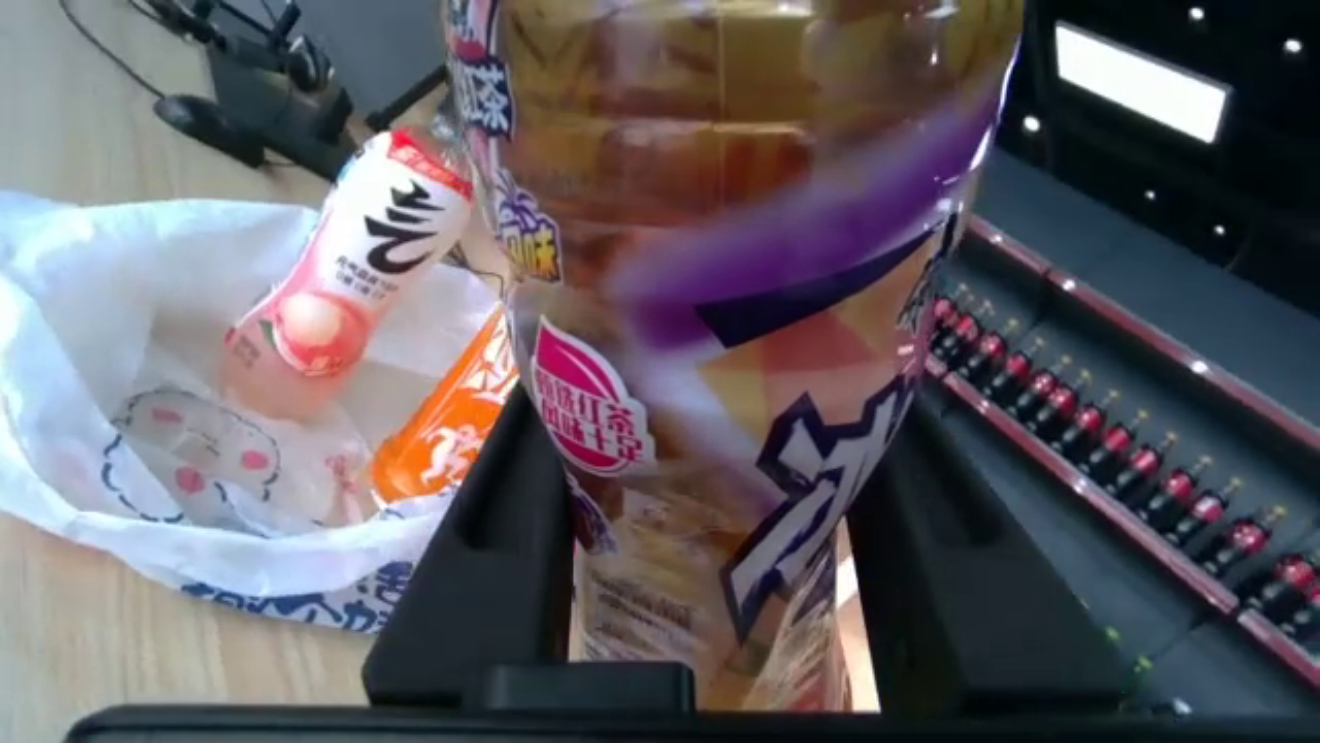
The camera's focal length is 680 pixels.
I need the 3D location of the bottle in the camera's coordinate frame (x right, y down, z forward). What is it in centimeters?
(-13.4, -8.3, 35.1)

